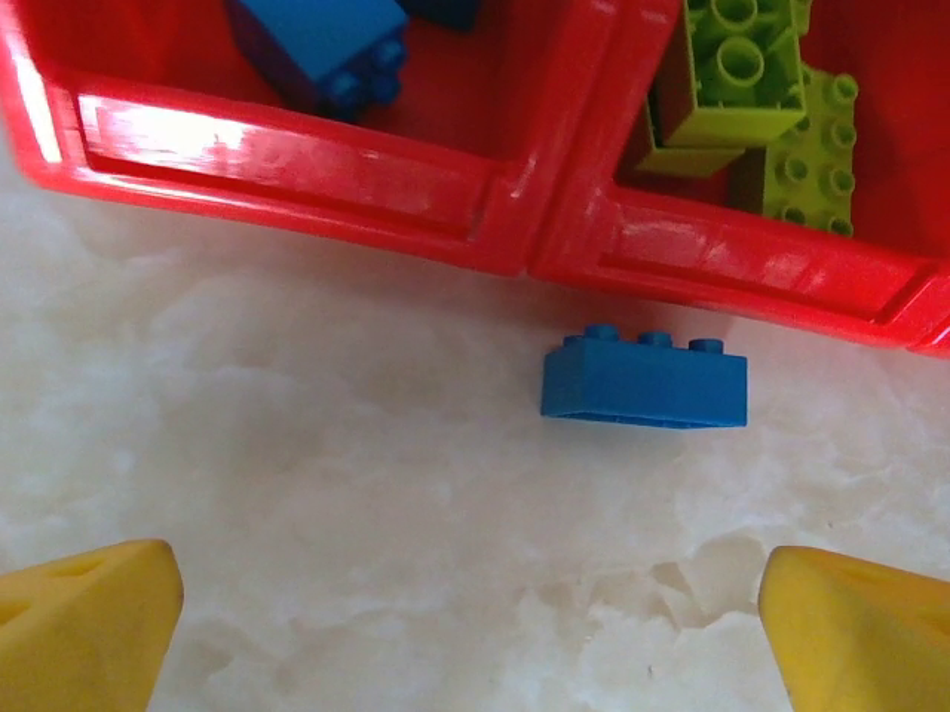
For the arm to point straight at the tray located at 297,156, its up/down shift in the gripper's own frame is 0.056 metres up.
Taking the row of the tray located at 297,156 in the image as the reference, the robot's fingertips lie below it.
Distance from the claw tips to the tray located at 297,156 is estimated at 0.097 metres.
